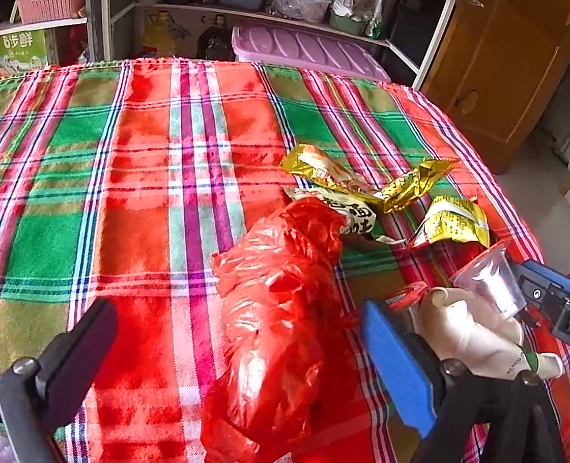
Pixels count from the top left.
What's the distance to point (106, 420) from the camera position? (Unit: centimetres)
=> 9.4
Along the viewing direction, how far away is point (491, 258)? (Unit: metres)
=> 0.146
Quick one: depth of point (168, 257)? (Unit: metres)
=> 0.149
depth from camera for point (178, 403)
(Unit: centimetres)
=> 10.9
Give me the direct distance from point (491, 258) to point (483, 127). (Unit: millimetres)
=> 1401
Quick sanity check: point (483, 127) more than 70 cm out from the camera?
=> Yes.
